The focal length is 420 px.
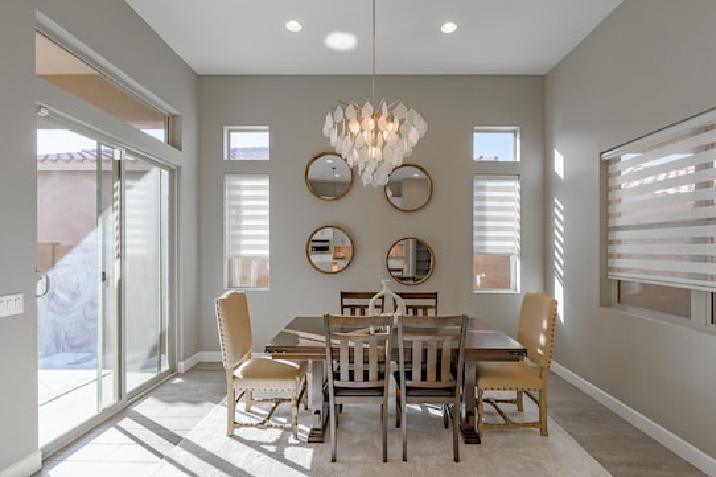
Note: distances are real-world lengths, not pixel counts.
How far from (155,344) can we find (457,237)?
11.0ft

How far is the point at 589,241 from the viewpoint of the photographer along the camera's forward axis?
381cm

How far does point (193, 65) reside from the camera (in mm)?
4668

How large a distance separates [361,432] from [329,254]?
2.22 m

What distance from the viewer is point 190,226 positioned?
4723mm

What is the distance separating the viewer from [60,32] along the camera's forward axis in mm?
2774

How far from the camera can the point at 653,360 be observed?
2.94m

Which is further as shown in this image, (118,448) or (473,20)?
(473,20)

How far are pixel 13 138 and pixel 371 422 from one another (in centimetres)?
290

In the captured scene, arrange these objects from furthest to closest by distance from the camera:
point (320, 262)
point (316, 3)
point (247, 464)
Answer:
1. point (320, 262)
2. point (316, 3)
3. point (247, 464)

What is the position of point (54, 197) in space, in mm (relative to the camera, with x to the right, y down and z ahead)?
(-1979, -267, 2805)

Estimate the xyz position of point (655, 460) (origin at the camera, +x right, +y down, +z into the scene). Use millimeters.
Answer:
(1873, 1395, 2584)

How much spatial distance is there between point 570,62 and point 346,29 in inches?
90.2

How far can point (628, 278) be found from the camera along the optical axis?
3342 mm

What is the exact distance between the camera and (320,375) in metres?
2.92

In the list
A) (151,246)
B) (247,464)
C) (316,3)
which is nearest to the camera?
(247,464)

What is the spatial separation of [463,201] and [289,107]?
2262mm

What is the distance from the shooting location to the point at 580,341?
396 cm

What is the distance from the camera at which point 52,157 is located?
2.77 meters

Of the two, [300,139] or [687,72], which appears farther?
[300,139]

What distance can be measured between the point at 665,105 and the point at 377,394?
110 inches

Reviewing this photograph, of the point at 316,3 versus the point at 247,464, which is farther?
the point at 316,3

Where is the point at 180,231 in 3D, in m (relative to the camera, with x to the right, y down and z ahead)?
(-1.86, -0.07, 4.47)
